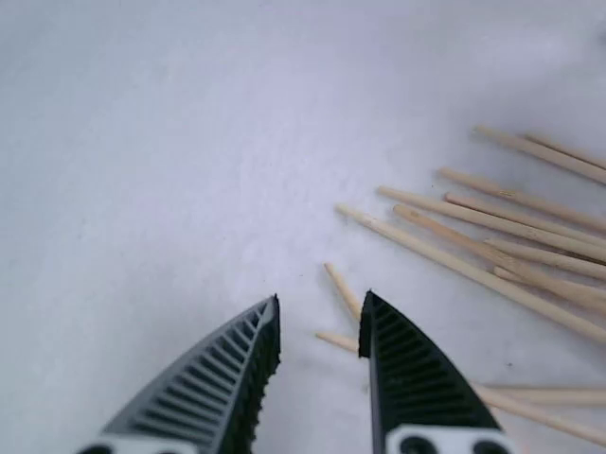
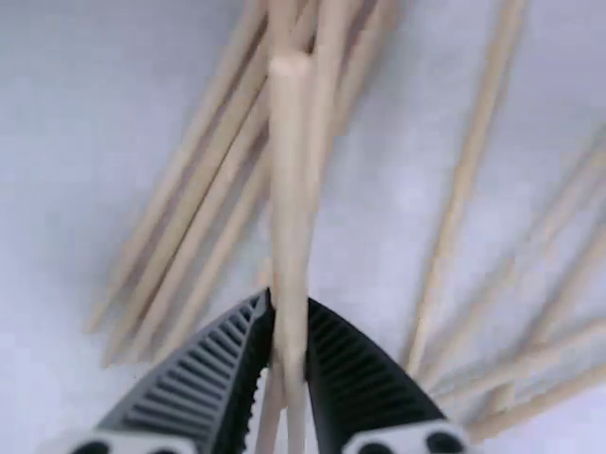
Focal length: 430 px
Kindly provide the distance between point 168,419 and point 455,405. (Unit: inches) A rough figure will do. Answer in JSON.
{"estimate_in": 5}

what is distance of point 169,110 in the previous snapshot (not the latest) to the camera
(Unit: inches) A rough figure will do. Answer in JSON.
{"estimate_in": 10}

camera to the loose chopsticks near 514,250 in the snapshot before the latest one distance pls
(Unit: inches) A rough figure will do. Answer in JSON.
{"estimate_in": 7}

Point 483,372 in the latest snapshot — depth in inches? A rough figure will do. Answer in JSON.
{"estimate_in": 6}

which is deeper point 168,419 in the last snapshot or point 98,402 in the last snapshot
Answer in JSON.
{"estimate": "point 98,402 in the last snapshot"}

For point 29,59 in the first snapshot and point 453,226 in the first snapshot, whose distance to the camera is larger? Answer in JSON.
{"estimate": "point 29,59 in the first snapshot"}

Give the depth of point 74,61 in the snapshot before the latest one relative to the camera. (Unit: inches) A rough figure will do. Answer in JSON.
{"estimate_in": 12}

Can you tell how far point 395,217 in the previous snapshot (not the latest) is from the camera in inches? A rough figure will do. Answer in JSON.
{"estimate_in": 8}

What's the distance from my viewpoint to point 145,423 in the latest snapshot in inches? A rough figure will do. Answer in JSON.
{"estimate_in": 3}

